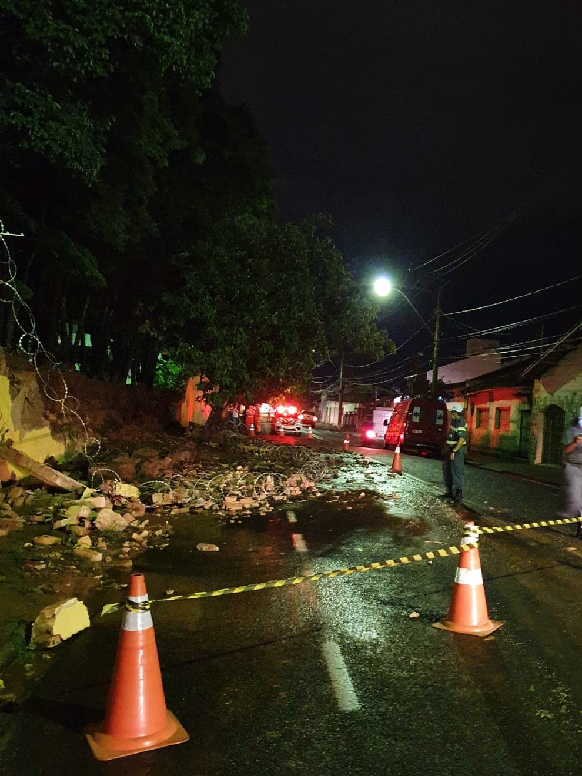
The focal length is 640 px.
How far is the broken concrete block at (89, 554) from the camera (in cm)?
770.3
